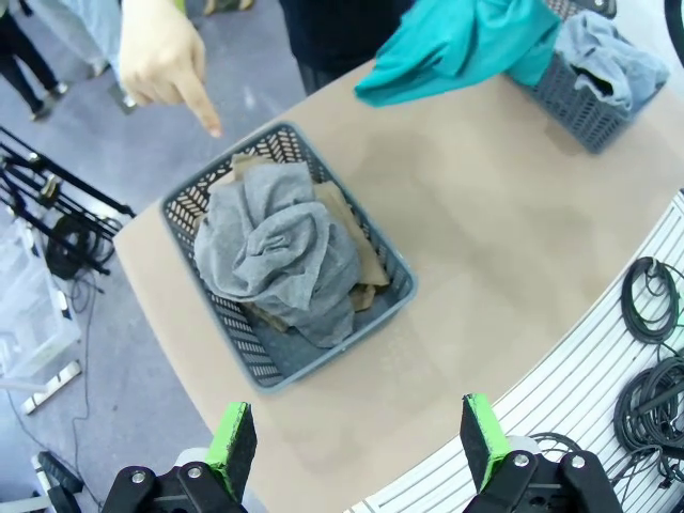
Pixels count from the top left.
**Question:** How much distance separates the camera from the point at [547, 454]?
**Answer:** Approx. 574 millimetres

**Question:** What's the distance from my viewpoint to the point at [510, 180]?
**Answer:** Approx. 590 millimetres

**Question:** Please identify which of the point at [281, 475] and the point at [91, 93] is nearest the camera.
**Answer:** The point at [281, 475]

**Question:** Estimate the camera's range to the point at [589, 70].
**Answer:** Approx. 458 millimetres

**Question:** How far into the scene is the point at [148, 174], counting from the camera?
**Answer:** Approx. 1722 millimetres

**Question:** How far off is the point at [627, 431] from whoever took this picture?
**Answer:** Approx. 545 millimetres

